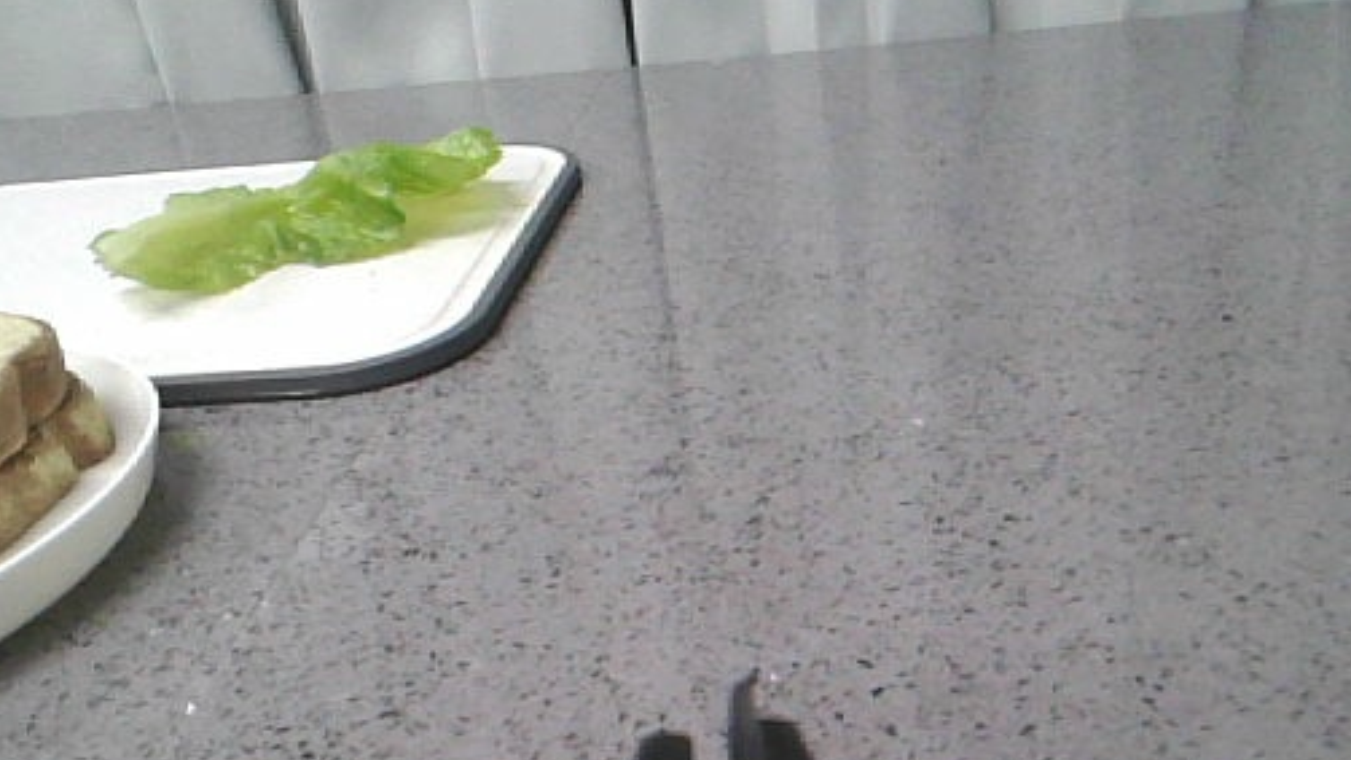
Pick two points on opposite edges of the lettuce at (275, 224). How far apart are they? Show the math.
True span ≈ 14.0 cm
Edges: (108, 269), (490, 168)
Apparent span = √((490 − 108)² + (269 − 168)²) = 395 px
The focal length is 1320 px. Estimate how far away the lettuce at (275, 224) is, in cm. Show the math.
Distance = focal length × true span ÷ apparent span = 1320 × 14.0 ÷ 395 = 46.8 cm
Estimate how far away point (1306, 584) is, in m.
0.260
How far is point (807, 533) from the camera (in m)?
0.295
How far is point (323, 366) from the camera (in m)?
0.392
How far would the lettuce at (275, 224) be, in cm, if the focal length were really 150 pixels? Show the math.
Distance = focal length × true span ÷ apparent span = 150 × 14.0 ÷ 395 = 5.3 cm
